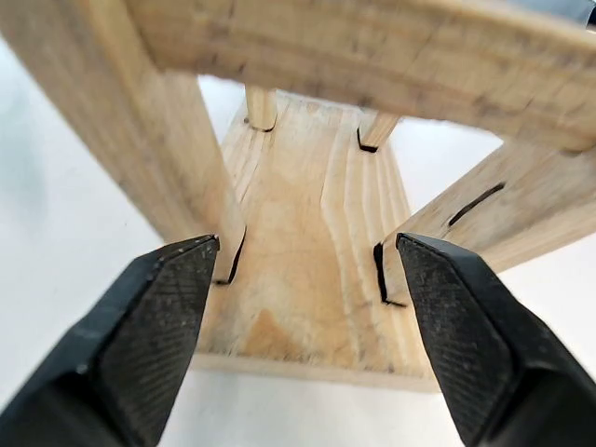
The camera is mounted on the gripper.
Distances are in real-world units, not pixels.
Quick check: how far is the spot at (251, 204) from the spot at (304, 128)?
Answer: Around 108 millimetres.
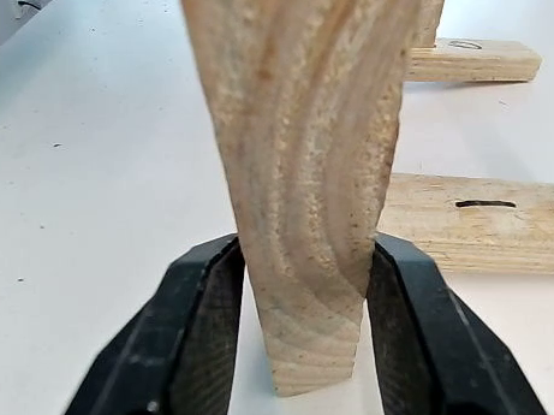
Quick check: how far is the board at pixel (302, 159) from the spot at (310, 407)?
Answer: Around 82 millimetres.
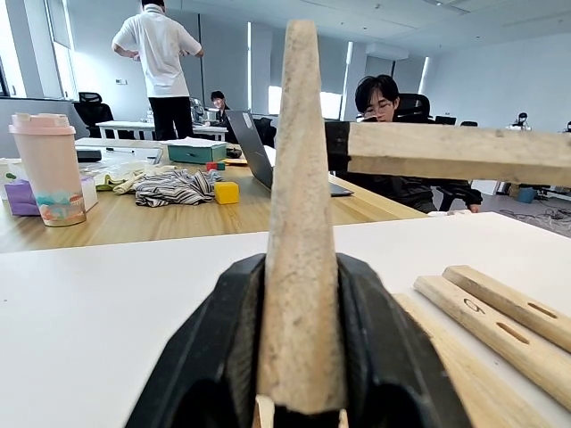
Quick check: how far is the spot at (359, 192) from the spot at (120, 232)?
Answer: Around 637 millimetres.
